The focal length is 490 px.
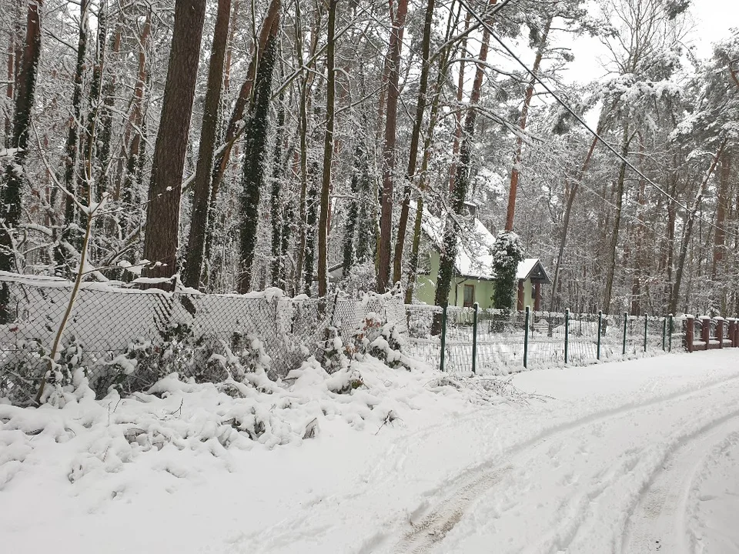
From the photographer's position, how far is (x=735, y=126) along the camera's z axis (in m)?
21.1

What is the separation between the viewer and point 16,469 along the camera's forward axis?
3.43 m

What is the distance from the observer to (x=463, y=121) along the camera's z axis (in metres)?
15.1

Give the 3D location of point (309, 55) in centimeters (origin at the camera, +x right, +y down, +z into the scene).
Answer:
(-169, -625, 1382)

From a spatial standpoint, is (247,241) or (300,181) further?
(300,181)

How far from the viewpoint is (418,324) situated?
9445 millimetres

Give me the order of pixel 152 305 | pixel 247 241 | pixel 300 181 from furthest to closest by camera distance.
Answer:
pixel 300 181, pixel 247 241, pixel 152 305

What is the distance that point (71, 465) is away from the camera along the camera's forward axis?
142 inches

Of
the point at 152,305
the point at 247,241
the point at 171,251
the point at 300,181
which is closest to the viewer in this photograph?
the point at 152,305

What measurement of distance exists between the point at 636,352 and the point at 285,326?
564 inches

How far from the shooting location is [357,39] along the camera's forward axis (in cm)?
1212

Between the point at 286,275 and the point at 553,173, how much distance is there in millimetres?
9757

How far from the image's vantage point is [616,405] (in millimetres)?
8016

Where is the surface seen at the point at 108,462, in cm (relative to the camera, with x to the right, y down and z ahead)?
(-199, 142, 373)

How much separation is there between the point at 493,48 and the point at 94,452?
11.1 m

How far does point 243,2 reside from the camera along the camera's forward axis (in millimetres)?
13055

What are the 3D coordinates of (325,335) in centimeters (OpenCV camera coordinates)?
(-65, 86, 721)

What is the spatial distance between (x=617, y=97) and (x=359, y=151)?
1366cm

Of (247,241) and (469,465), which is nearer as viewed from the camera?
(469,465)

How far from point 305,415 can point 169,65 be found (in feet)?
16.6

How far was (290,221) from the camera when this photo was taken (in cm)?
1723

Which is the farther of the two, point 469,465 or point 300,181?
point 300,181

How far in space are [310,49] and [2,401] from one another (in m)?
13.0
